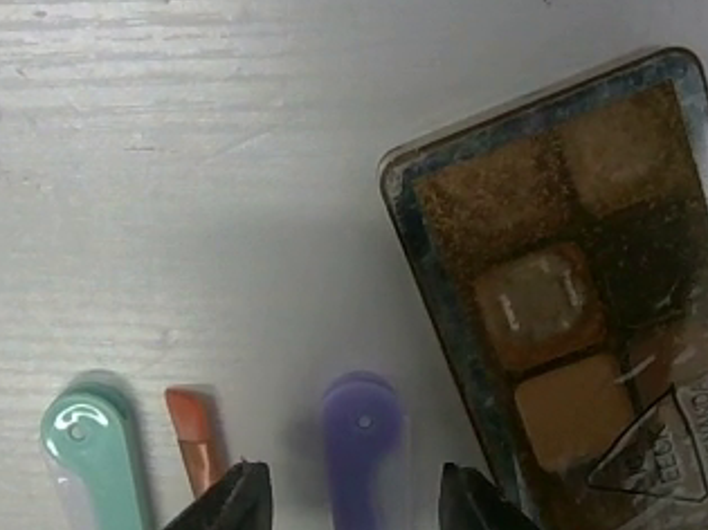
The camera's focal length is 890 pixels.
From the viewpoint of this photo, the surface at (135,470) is 16.0cm away.
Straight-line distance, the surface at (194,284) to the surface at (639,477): 8.6cm.
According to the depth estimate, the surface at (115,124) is 14.8cm from the camera.
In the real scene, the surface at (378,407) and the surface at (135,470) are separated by 4.6cm, point to point.
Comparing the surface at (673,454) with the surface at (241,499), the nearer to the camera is the surface at (241,499).
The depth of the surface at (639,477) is 15.5cm.
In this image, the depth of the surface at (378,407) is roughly 15.9cm.
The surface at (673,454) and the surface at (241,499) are 8.0cm apart.
